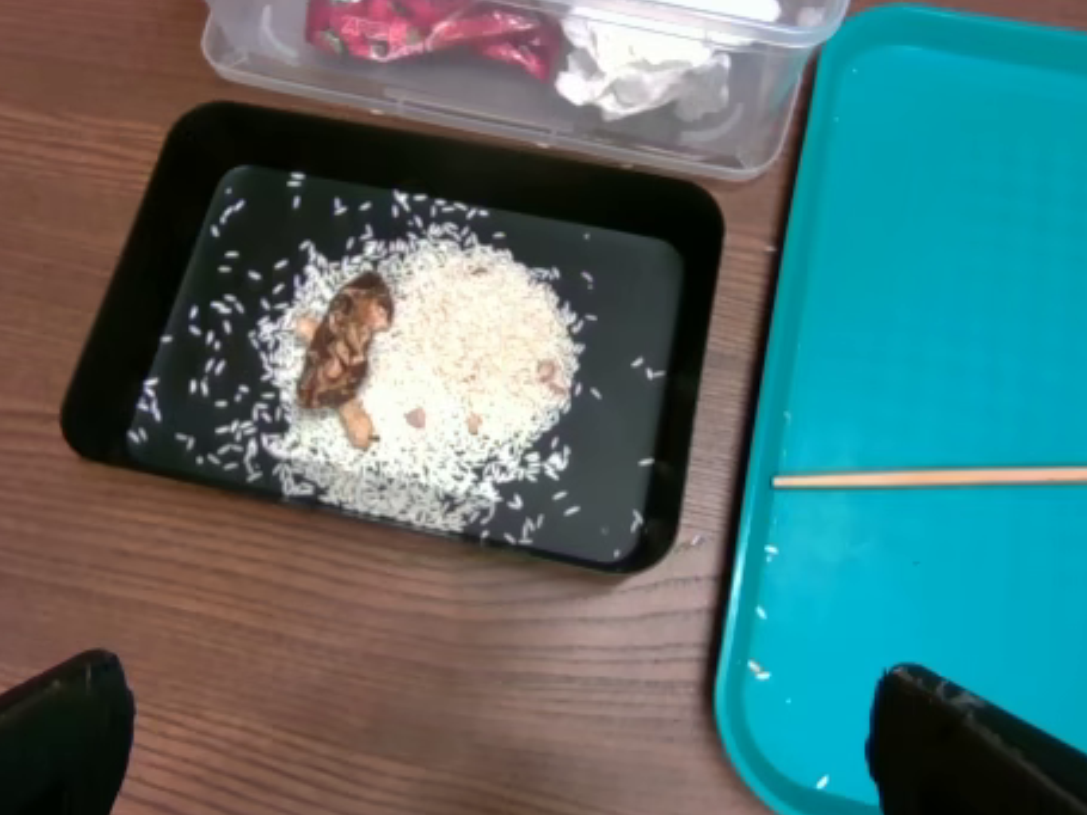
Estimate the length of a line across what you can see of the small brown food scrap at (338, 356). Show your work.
True size: about 7.0 cm
Endpoints: (317, 407), (375, 274)
Apparent size = sqrt((375 - 317)^2 + (407 - 274)^2) = 145 px
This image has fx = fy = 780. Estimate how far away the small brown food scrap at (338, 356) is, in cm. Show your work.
Distance = focal length * true size / apparent size = 780 * 7.0 / 145 = 37.7 cm
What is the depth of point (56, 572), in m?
0.35
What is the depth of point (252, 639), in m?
0.34
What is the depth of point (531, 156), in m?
0.37
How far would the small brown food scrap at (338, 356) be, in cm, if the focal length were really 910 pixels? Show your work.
Distance = focal length * true size / apparent size = 910 * 7.0 / 145 = 43.9 cm
